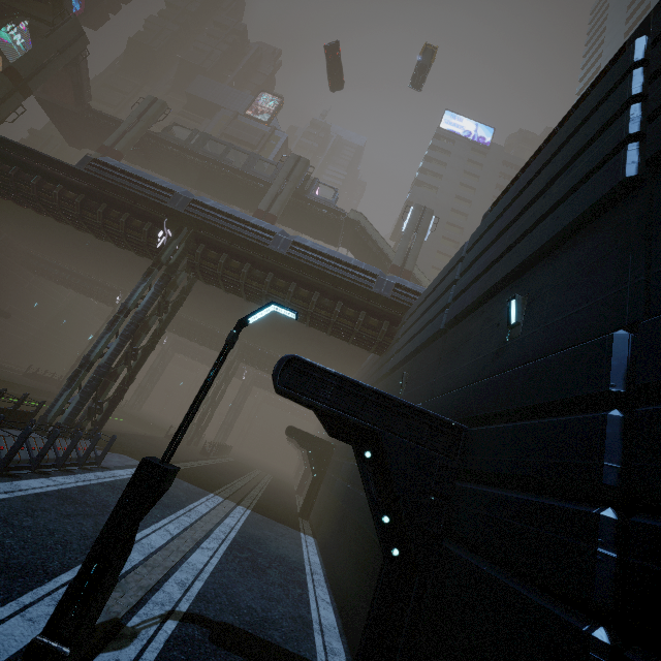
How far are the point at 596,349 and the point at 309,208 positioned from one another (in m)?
34.7

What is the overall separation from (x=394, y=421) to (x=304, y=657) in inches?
204

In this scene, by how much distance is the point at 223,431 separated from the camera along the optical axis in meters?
50.2

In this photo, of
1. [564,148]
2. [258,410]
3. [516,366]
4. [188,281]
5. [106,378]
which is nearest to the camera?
[516,366]

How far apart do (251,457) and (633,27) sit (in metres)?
77.4

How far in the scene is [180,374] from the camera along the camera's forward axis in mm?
72250

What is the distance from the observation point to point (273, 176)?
35812mm

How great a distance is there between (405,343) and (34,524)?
1258 centimetres

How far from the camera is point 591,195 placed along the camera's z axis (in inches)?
204

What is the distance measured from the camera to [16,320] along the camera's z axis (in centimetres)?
3975

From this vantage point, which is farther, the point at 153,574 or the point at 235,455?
the point at 235,455

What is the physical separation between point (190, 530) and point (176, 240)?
1424 cm

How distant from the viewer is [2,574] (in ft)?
17.3

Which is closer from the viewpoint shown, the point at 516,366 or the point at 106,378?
the point at 516,366

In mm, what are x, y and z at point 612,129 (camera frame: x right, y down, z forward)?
(4571, -3250, 5348)

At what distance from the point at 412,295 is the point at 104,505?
15.3 m

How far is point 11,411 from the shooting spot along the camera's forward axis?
43.2 ft

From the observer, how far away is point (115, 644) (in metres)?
4.89

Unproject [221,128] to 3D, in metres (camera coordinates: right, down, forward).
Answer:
(-17.37, -32.19, 52.69)

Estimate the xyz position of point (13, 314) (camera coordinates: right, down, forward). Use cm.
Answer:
(-3753, -190, 3919)

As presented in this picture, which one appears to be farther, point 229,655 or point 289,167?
point 289,167

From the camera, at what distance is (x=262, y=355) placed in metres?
36.6

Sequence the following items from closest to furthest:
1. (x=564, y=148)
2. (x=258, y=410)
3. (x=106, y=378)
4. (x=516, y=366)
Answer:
(x=516, y=366)
(x=564, y=148)
(x=106, y=378)
(x=258, y=410)
